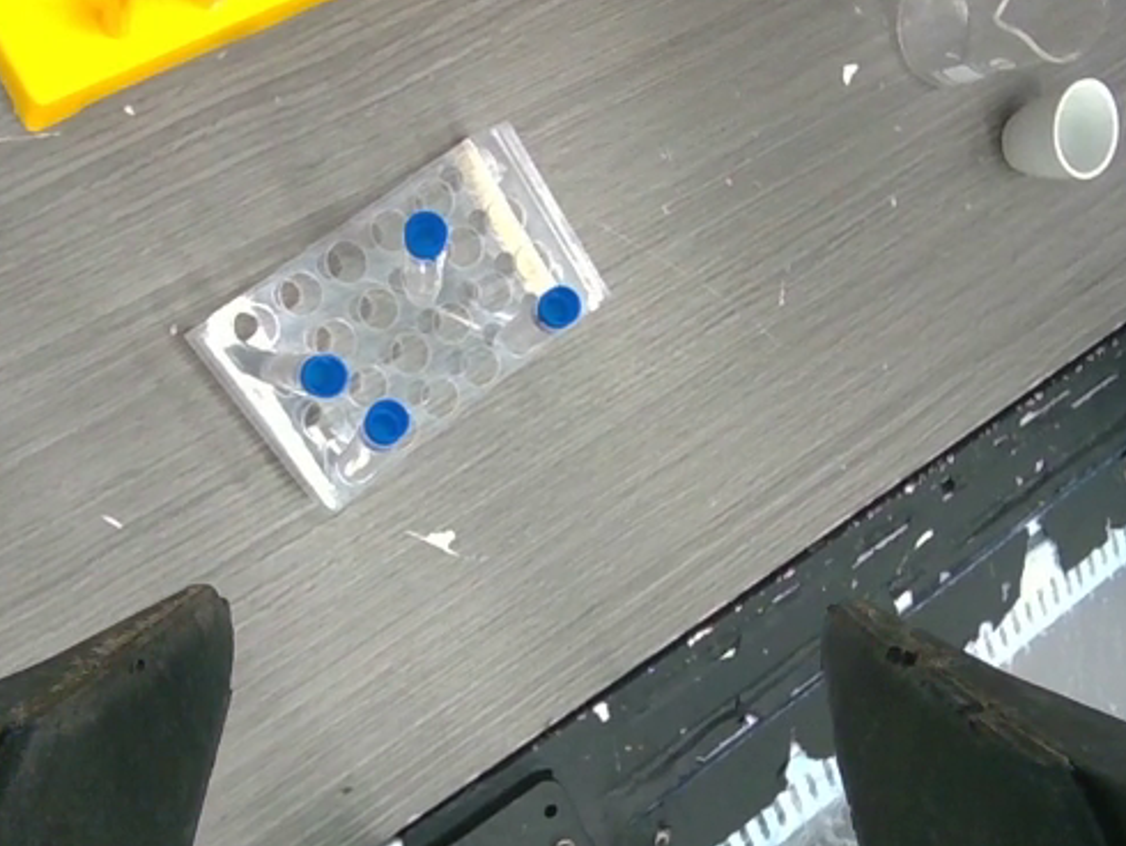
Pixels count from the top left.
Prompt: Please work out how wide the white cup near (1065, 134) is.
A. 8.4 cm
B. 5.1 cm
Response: B

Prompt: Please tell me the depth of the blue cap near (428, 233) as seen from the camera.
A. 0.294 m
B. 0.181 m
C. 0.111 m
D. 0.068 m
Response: A

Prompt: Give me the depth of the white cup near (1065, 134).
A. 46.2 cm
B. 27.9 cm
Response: A

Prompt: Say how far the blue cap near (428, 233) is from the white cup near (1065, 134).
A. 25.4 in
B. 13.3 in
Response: B

